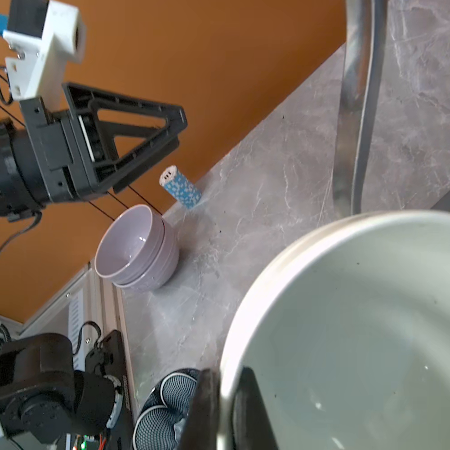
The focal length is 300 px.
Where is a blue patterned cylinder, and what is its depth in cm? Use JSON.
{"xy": [183, 184], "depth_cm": 51.8}
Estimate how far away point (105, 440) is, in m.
0.370
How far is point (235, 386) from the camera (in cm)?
7.9
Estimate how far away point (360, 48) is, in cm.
15.6
